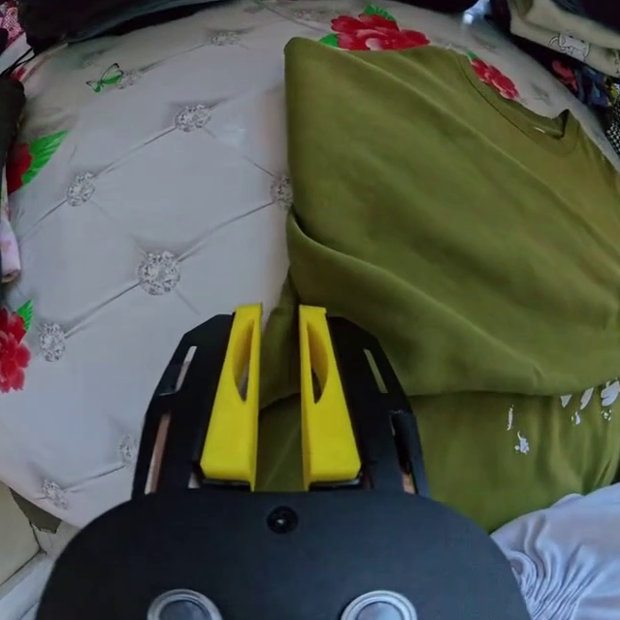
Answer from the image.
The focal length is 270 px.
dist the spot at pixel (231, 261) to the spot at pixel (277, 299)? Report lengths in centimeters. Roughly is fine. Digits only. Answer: 5
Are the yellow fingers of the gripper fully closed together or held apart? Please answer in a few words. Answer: Held apart
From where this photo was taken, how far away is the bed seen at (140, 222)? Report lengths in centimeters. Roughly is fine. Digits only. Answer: 21
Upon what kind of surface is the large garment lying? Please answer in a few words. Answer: A patterned, floral fabric surface
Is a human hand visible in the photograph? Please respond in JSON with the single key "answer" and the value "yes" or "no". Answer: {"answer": "no"}
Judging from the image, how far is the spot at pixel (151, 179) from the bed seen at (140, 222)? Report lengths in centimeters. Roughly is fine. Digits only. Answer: 5
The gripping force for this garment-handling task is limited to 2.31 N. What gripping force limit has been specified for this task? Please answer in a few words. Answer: 2.31 N
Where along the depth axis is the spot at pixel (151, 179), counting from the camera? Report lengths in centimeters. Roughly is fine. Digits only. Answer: 21
